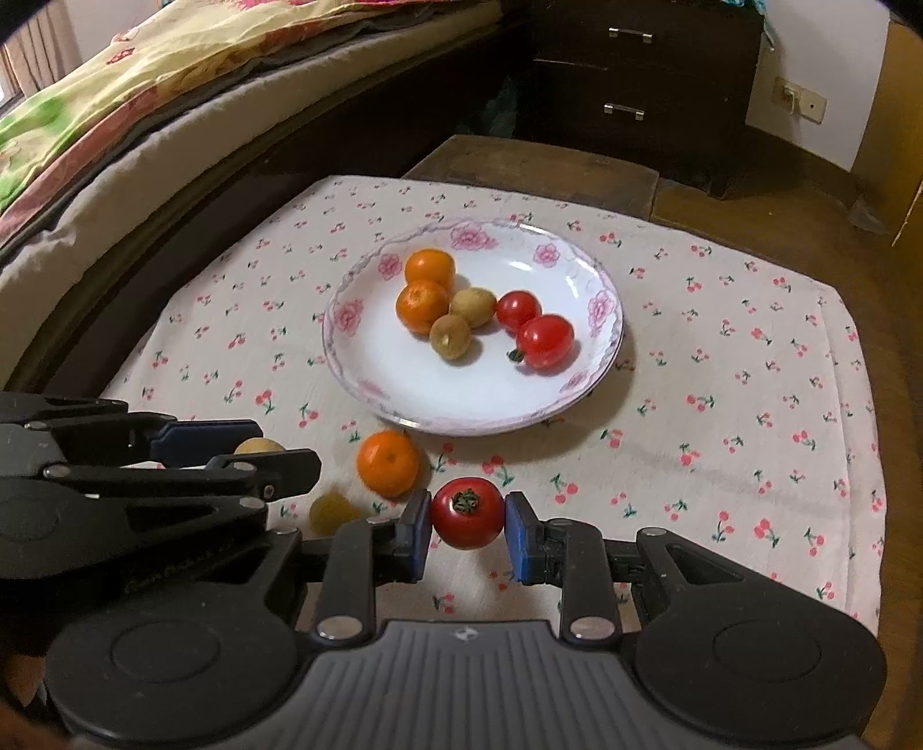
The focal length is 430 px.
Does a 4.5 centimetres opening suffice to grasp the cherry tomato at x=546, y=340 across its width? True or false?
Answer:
True
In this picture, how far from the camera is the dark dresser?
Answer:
~68.2 centimetres
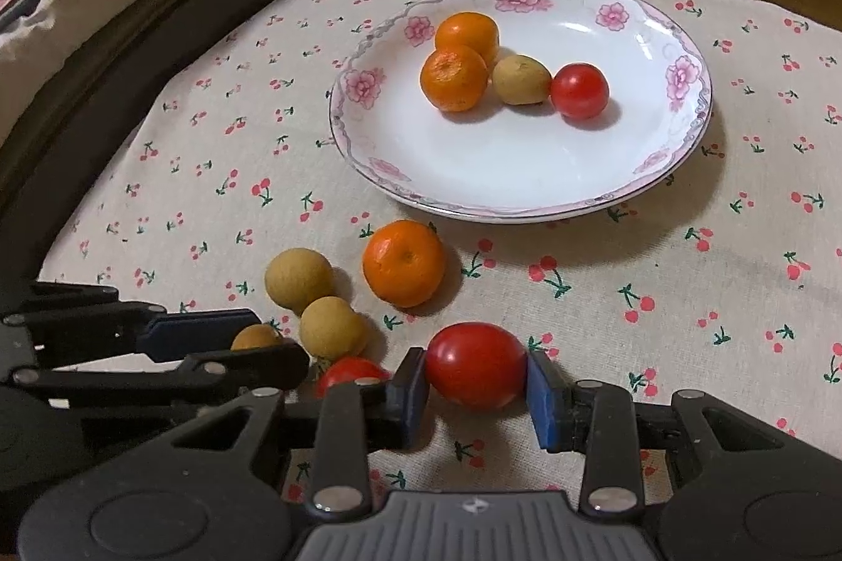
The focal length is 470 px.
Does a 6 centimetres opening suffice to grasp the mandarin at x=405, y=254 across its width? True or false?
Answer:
True
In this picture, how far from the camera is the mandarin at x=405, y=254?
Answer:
~17.8 centimetres
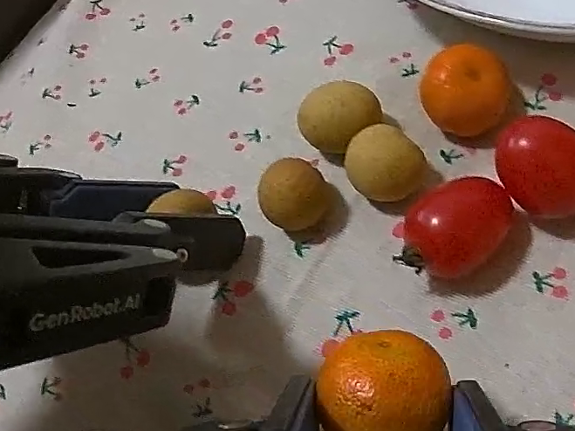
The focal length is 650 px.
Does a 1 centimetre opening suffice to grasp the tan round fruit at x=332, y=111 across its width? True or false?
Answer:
False
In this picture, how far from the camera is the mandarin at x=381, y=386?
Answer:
~13.5 centimetres
